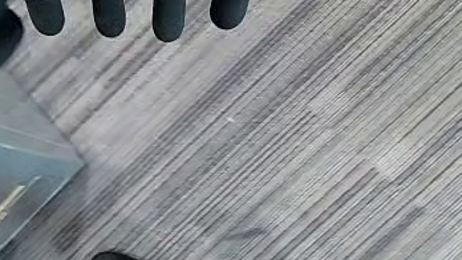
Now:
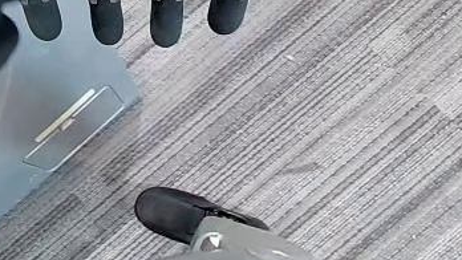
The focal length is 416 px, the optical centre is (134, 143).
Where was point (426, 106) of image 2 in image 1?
[366, 168]
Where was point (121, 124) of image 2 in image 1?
[69, 191]
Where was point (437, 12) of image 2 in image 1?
[376, 69]
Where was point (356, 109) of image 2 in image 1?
[296, 173]
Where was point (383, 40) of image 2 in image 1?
[321, 99]
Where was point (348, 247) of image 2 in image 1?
out of view
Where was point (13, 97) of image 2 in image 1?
out of view
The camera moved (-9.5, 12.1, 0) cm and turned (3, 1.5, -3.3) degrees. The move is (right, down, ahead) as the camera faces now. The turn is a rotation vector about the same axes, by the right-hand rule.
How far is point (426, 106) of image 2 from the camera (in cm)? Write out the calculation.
Match in image 1: (366, 168)
Lens distortion: small
With the camera's turn undone = (366, 168) rotated by (-3, -1.5, 3.3) degrees = (351, 202)
Shift in y = 202 - 106 = 96 px
Pixels from centre = 202 - 143 = 59 px
Depth = (focal length * move down - pixels from centre * move ahead) / shift = (416 * 12.1 - 59 * 0) / 96 = (5033.6 - 0) / 96 = 5033.6 / 96 = 52.4 cm
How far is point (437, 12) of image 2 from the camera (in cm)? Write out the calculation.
Match in image 1: (376, 69)
Lens distortion: small
With the camera's turn undone = (376, 69) rotated by (-3, -1.5, 3.3) degrees = (363, 106)
Shift in y = 106 - 12 = 94 px
Pixels from centre = 106 - 143 = -37 px
Depth = (focal length * move down - pixels from centre * move ahead) / shift = (416 * 12.1 - (-37) * 0) / 94 = (5033.6 - 0) / 94 = 5033.6 / 94 = 53.5 cm
